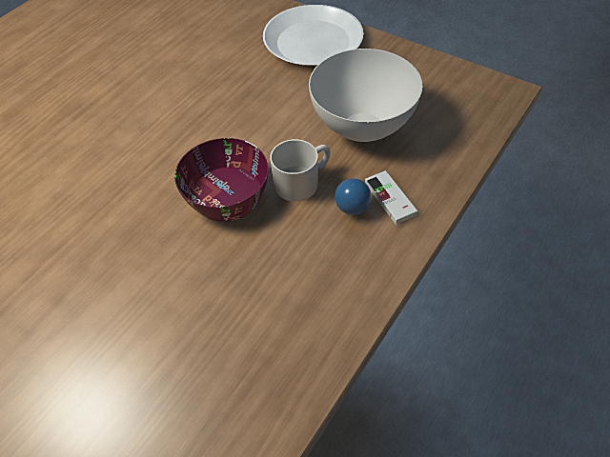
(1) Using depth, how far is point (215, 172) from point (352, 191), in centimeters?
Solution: 24.2 cm
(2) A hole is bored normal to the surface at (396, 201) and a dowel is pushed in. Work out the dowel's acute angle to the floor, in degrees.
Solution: 90 deg
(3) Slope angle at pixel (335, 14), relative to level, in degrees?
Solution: 40 deg
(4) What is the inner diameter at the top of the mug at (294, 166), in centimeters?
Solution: 7.0 cm
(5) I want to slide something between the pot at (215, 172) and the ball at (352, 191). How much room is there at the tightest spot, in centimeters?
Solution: 10.7 cm
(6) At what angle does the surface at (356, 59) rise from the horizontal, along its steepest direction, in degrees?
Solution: 78 deg
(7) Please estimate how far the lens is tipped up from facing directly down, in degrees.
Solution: 37 deg
